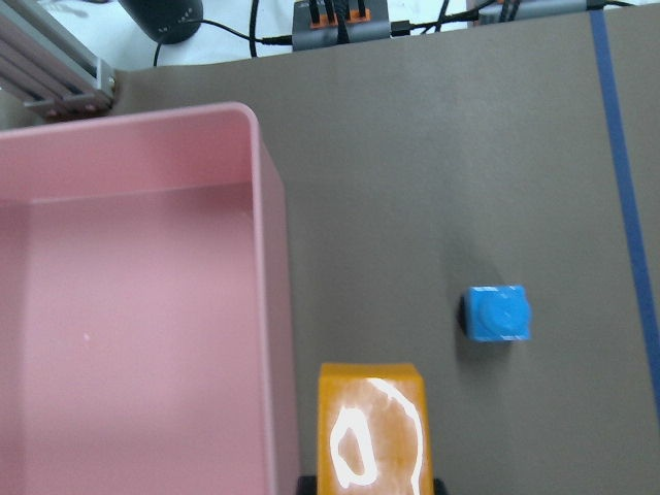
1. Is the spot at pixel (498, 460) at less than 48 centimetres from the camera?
Yes
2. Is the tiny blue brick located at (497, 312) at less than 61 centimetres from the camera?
Yes
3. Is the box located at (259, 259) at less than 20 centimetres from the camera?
No
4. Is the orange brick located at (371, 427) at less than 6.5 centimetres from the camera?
No
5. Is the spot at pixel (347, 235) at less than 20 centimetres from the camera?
No
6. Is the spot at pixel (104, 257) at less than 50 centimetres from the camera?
Yes
